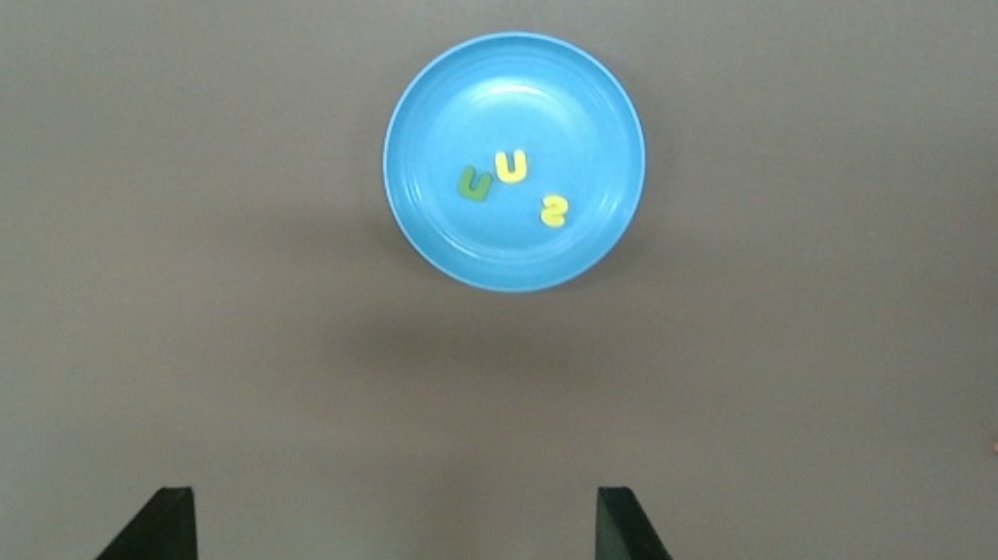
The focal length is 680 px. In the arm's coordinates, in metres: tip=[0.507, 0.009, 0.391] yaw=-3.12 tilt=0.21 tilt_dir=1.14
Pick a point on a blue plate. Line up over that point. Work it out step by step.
Blue plate: at (515, 153)
Going straight down, the gripper lands at: (473, 188)
Gap right in the picture ≈ 0.034 m
Gap up in the picture ≈ 0.027 m
Picture right, in the arm's axes = (cos(yaw), sin(yaw)) = (cos(-3.12), sin(-3.12)) = (-1.000, -0.022)
Picture up, in the arm's axes = (-sin(yaw), cos(yaw)) = (0.022, -1.000)
Move = gap right × picture right + gap up × picture up = 0.034 × (-1.000, -0.022) + 0.027 × (0.022, -1.000) = (-0.033, -0.028) m
Goal = tip + move = (0.507, 0.009) + (-0.033, -0.028) = (0.474, -0.019) m
Distance to move = √((-0.033)² + (-0.028)²) = 0.043 m
Lined up already (within 0.02 m)? 0.043 ≥ 0.02, so no
